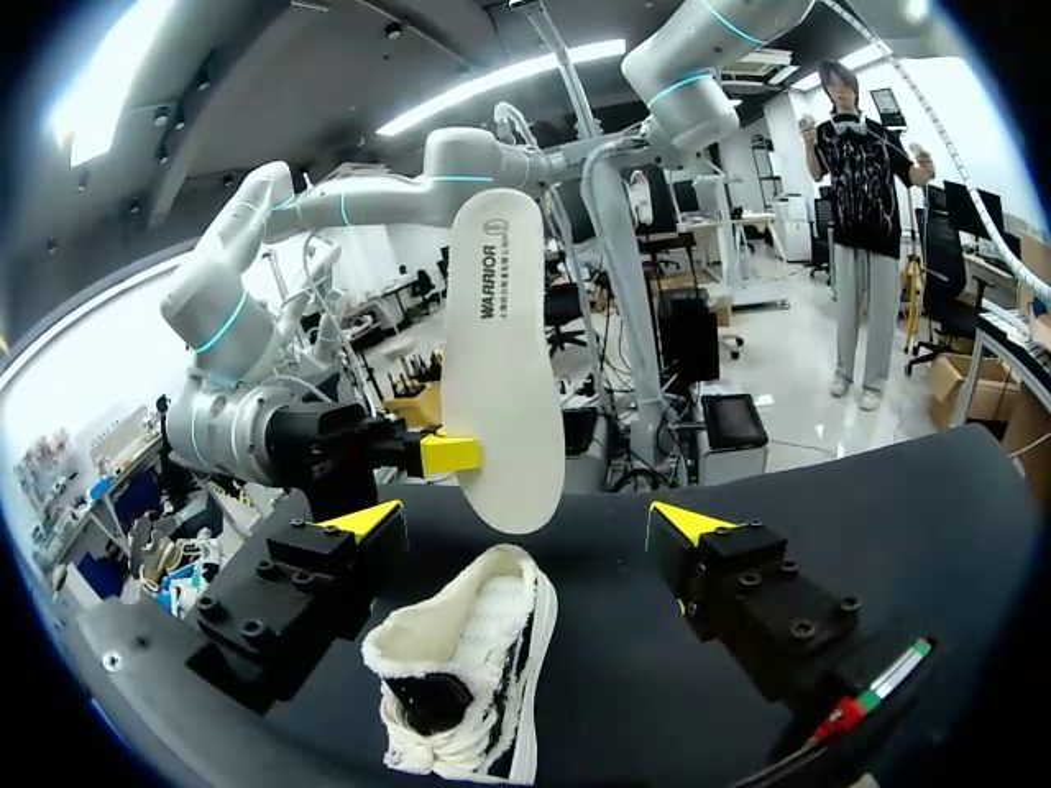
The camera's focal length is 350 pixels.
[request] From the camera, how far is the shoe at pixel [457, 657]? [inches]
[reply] The depth is 8.4 in.
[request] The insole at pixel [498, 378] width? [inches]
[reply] Around 2.8 in across.
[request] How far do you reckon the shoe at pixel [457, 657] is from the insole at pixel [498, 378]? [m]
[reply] Around 0.229 m, point to point.
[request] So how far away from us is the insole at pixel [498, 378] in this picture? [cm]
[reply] Around 22.7 cm.
